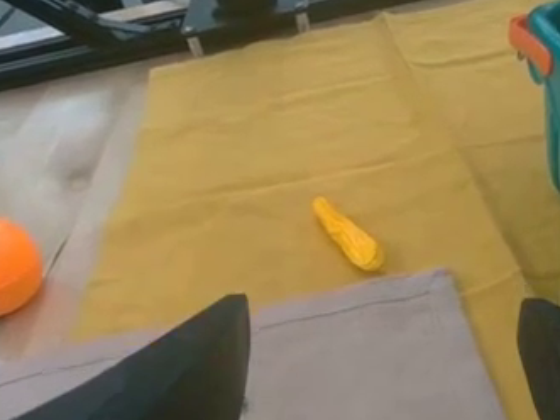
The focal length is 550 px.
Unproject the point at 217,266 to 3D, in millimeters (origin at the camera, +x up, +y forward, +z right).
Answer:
(-31, 301, -33)

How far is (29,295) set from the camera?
311 millimetres

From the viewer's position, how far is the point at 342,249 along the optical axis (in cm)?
28.0

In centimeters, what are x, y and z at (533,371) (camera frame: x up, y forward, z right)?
(-3.0, 9.7, 4.7)

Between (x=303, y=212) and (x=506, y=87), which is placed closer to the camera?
(x=303, y=212)

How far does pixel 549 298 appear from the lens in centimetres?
22.8

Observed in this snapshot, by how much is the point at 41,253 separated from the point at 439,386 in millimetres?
254

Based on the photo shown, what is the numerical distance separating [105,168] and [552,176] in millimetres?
301

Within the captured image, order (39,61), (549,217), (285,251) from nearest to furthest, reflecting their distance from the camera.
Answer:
(549,217), (285,251), (39,61)

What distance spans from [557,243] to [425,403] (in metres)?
0.104

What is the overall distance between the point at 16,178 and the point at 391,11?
1.174 feet

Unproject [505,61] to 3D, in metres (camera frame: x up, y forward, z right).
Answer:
(0.110, 0.397, 0.167)

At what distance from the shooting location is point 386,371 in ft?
0.737

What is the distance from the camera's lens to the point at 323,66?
45.9 centimetres

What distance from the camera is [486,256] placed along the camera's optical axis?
256 mm

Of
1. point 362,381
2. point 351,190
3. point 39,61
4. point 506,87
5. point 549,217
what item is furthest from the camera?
point 39,61

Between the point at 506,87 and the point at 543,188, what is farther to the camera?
the point at 506,87

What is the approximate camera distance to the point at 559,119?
0.215 meters

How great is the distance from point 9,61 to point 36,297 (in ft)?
1.191

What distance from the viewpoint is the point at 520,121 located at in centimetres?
33.6

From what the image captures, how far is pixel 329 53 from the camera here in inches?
18.81

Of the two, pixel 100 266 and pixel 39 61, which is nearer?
pixel 100 266

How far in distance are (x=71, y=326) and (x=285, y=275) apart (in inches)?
4.47
